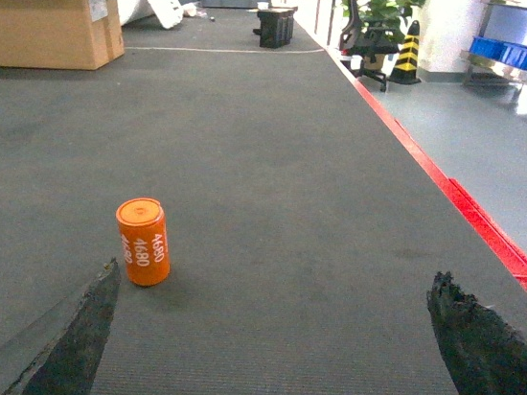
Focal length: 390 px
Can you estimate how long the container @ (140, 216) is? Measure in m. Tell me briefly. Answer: About 0.091 m.
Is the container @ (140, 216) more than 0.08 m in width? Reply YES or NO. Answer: NO.
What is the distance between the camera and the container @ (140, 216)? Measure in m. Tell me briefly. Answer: Its depth is about 0.367 m.
